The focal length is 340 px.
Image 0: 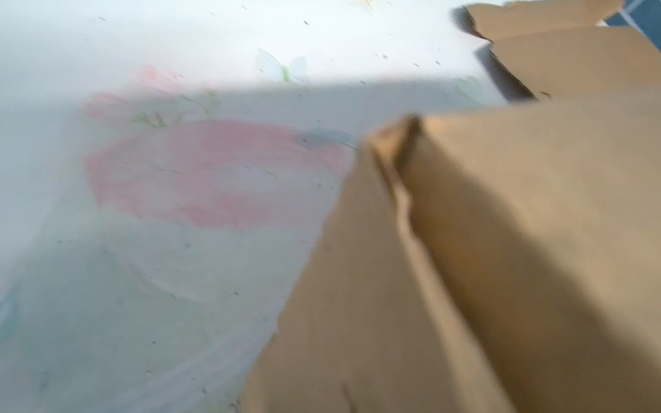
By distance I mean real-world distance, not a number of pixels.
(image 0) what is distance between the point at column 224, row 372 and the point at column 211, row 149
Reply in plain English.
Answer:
About 0.129m apart.
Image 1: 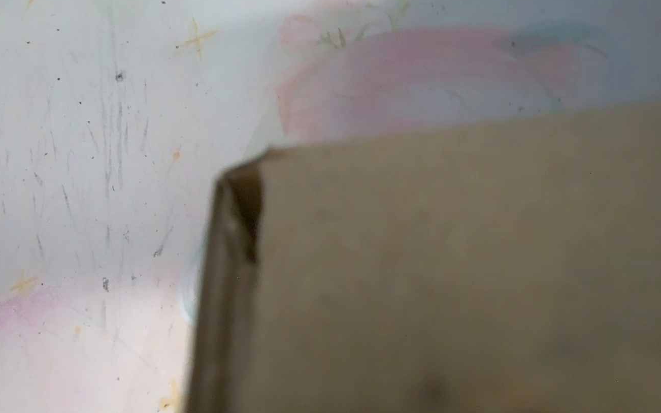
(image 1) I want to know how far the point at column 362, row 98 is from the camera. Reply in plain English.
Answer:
0.213m, roughly.
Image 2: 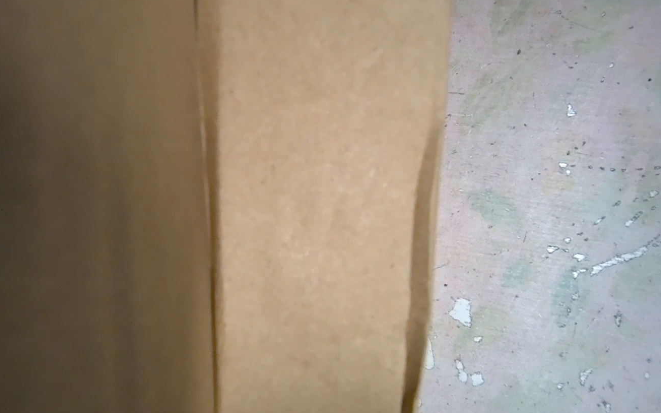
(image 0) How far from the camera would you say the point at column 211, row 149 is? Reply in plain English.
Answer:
Its depth is about 0.222m.
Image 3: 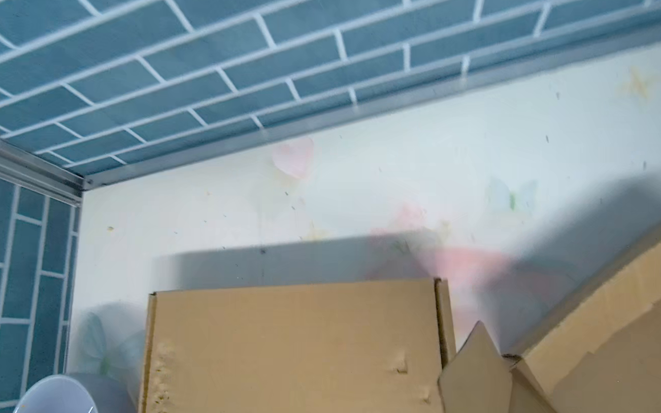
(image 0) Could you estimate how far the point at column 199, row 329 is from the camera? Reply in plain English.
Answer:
0.170m.
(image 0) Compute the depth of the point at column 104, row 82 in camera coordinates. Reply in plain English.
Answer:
0.215m or so.
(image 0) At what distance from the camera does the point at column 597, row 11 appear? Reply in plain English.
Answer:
Its depth is about 0.565m.
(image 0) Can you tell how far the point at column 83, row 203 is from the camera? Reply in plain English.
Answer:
Its depth is about 0.177m.
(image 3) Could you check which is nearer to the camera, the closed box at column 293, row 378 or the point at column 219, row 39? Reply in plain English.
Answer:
The closed box at column 293, row 378.
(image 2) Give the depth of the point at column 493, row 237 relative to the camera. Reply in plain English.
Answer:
0.221m from the camera.
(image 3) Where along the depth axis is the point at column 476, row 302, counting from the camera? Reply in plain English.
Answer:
0.316m or so.
